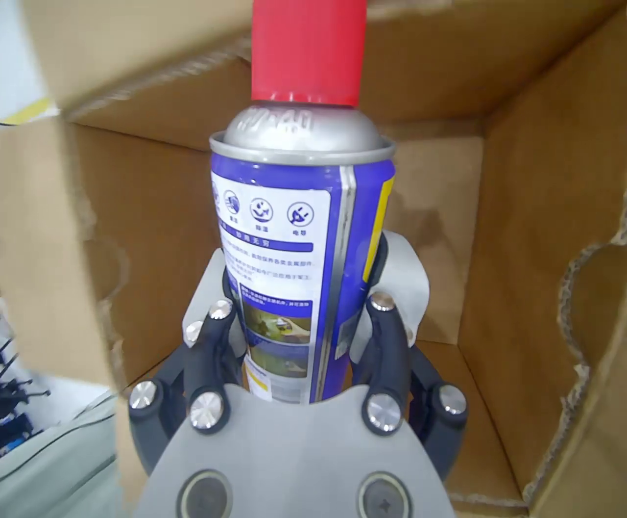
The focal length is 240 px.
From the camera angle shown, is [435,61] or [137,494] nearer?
[435,61]

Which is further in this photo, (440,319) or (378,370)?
(440,319)

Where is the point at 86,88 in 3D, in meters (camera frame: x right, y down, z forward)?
(-0.123, -0.092, 0.124)

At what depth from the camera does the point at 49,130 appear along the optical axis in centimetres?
14.7

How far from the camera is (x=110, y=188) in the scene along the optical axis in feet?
0.604

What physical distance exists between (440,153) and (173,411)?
25.0 centimetres

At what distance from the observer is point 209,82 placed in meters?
0.126

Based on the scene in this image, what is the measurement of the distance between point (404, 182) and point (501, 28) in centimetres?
13.8

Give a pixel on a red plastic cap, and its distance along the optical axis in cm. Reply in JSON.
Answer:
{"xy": [308, 56], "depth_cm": 5.8}

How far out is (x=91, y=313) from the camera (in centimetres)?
17.8

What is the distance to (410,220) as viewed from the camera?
22.3cm

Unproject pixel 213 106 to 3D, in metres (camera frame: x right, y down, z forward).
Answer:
(-0.061, -0.098, 0.158)

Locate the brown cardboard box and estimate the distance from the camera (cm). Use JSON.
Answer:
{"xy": [540, 195], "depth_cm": 11.1}

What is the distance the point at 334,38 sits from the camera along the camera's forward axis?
57mm

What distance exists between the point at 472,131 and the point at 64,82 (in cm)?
29.4

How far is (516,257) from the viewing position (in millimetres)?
135

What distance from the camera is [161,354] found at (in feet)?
0.767

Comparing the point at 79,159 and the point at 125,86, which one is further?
the point at 79,159

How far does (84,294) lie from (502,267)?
307 mm
